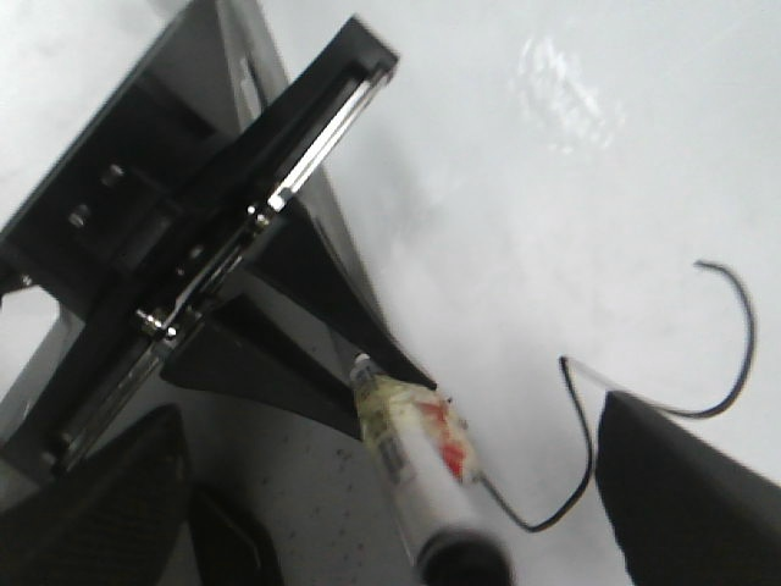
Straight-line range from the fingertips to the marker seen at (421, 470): 0.3in.
